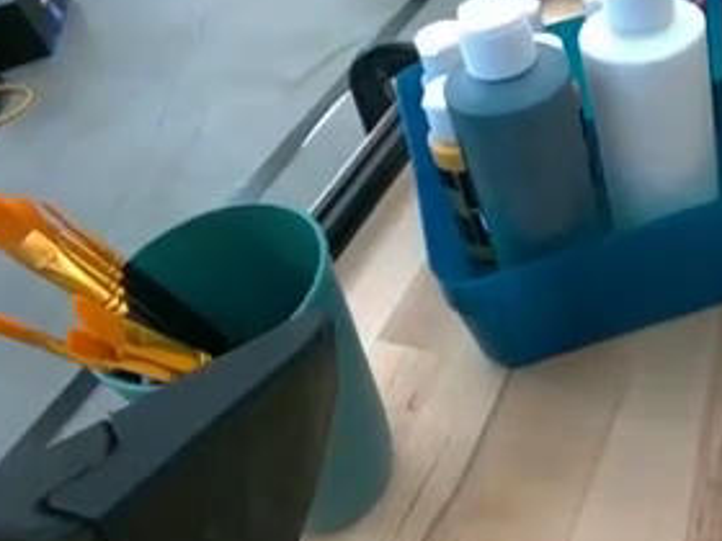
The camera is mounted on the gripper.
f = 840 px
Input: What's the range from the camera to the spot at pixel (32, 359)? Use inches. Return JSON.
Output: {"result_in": 75.1}
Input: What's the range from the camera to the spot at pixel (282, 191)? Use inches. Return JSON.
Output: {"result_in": 79.0}
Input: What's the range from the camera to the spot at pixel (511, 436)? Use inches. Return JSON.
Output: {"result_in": 14.1}
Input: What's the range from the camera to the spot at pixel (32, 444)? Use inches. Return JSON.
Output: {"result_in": 67.9}
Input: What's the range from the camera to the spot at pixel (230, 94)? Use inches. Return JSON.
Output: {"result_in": 95.5}
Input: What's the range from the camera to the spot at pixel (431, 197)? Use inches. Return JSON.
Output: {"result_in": 15.7}
